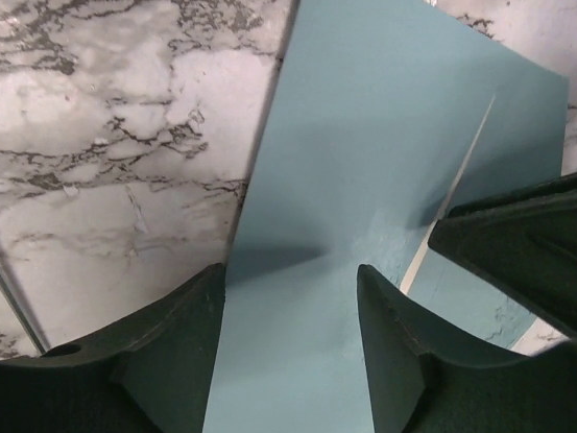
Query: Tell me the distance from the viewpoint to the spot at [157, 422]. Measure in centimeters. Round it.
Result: 8 centimeters
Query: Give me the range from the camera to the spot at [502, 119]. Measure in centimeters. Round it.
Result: 18 centimeters
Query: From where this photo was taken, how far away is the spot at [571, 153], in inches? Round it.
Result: 8 inches
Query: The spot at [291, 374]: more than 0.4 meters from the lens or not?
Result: No
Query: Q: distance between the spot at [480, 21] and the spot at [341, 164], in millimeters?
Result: 78 millimeters
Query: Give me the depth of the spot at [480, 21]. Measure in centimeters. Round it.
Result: 15 centimeters
